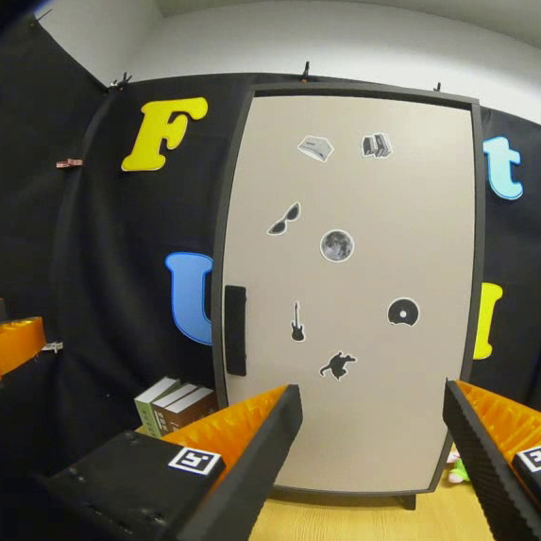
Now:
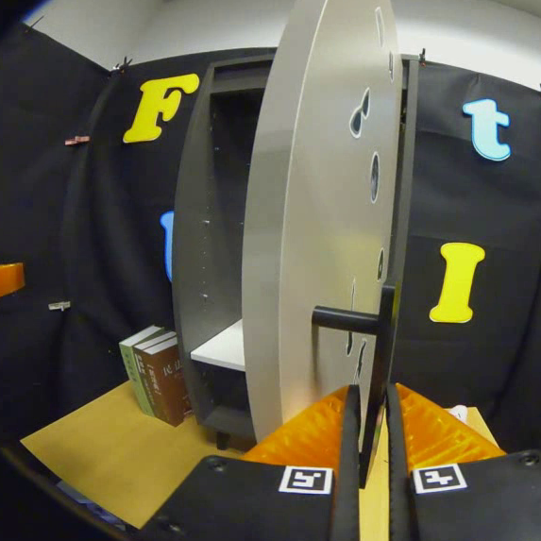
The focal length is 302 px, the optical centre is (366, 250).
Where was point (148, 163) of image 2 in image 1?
[151, 196]
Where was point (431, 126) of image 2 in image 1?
hidden
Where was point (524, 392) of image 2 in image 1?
out of view
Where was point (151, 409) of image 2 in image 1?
hidden
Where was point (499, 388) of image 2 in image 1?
hidden
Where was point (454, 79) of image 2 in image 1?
hidden
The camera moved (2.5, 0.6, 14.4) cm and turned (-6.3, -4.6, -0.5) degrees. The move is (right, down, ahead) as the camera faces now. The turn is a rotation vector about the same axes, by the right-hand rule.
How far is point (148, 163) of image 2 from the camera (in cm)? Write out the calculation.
Same point in image 1: (151, 196)
Lens distortion: too large to triangulate
Depth: about 67.7 cm
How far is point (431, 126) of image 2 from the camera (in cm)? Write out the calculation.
Same point in image 1: hidden, so can't triangulate
Depth: about 91.6 cm
